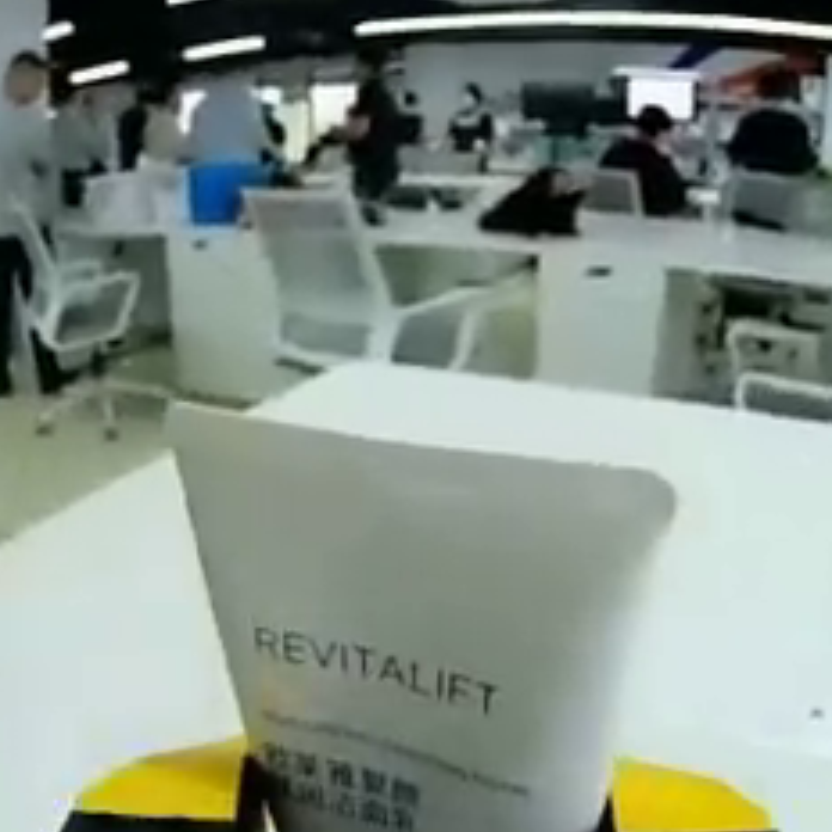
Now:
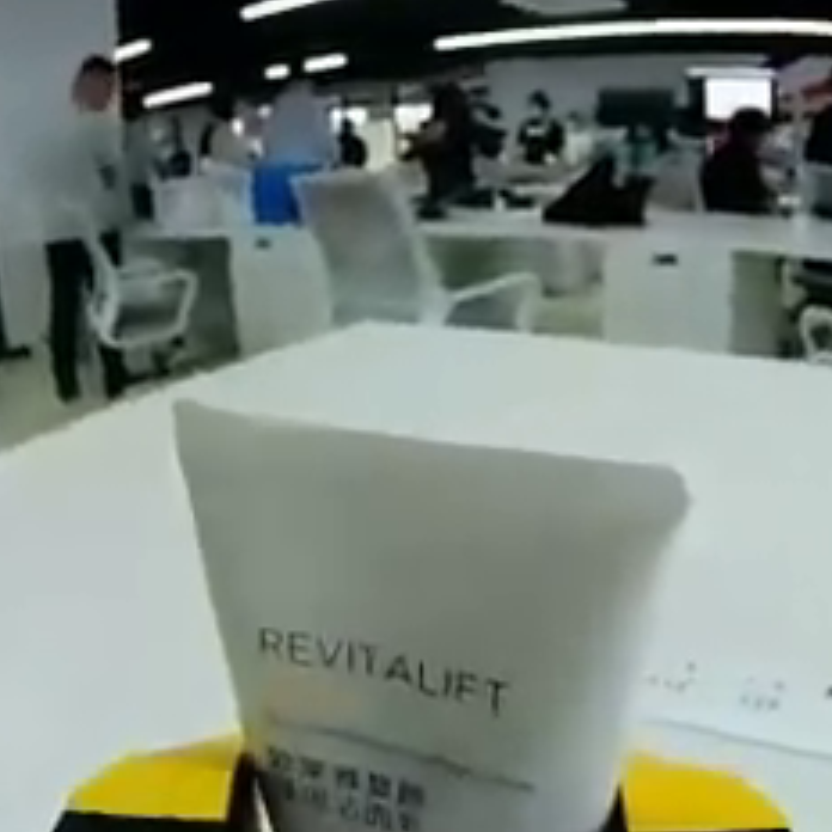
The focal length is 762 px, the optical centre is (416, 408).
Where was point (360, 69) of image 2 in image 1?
[277, 51]
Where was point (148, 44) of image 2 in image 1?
[72, 27]
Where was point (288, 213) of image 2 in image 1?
[228, 215]
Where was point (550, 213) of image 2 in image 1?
[486, 221]
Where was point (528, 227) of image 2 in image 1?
[465, 235]
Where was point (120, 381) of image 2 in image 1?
[54, 379]
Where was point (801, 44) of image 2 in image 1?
[720, 38]
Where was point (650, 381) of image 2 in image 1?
[629, 434]
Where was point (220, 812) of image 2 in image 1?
on the gripper
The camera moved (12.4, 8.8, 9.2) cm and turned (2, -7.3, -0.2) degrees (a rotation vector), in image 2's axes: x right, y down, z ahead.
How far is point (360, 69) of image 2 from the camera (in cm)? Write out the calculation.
Same point in image 1: (277, 51)
Lens distortion: too large to triangulate
Estimated depth ≈ 519.2 cm
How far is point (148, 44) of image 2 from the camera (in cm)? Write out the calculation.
Same point in image 1: (72, 27)
Lens distortion: too large to triangulate
Estimated depth ≈ 473.7 cm
